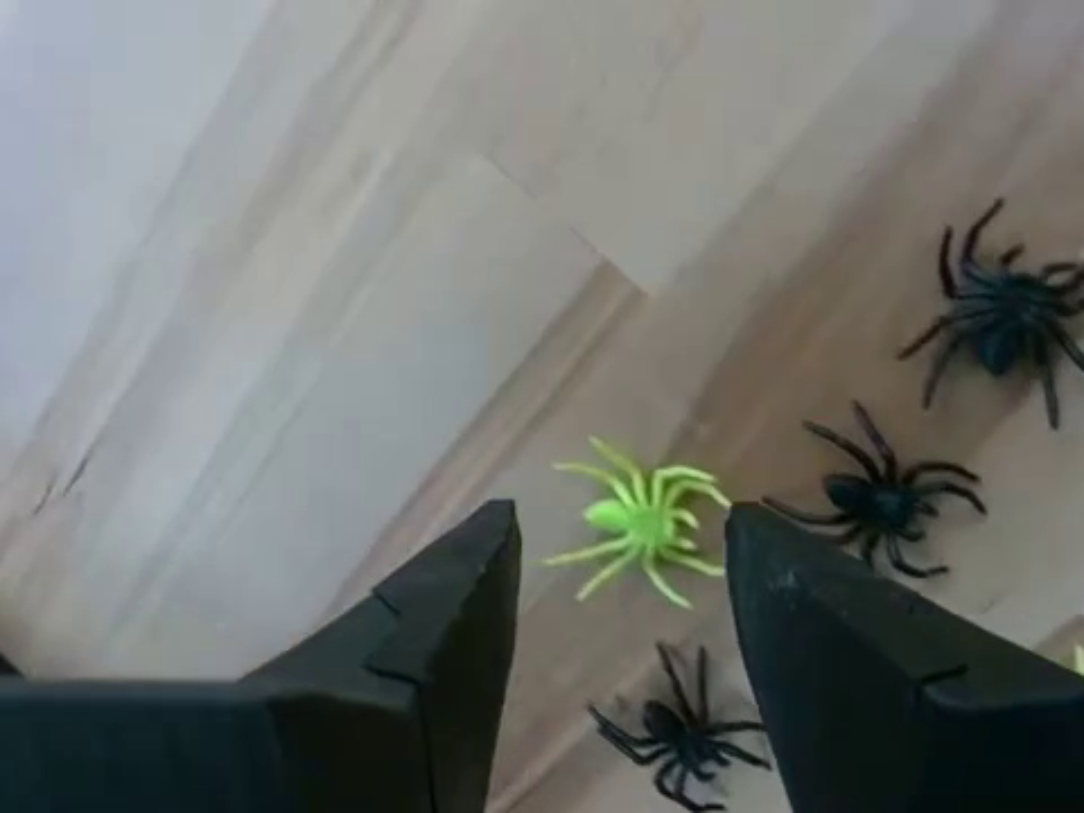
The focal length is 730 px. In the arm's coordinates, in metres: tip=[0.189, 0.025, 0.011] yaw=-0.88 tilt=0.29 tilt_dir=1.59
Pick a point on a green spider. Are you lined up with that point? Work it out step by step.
Green spider: pixel (633, 518)
Where the gripper would land: (651, 494)
Error right in the image ≈ -0.002 m
Error up in the image ≈ -0.004 m
Image right, in the arm's axes = (cos(yaw), sin(yaw)) = (cos(-0.88), sin(-0.88)) = (0.637, -0.771)
Image up, in the arm's axes = (-sin(yaw), cos(yaw)) = (0.771, 0.637)
Move = error right × image right + error up × image up = -0.002 × (0.637, -0.771) + (-0.004) × (0.771, 0.637) = (-0.004, -0.001) m
Target = tip + move = (0.189, 0.025) + (-0.004, -0.001) = (0.185, 0.024) m
Length of the move = √((-0.004)² + (-0.001)²) = 0.004 m
Lined up (within 0.02 m)? 0.004 < 0.02, so yes
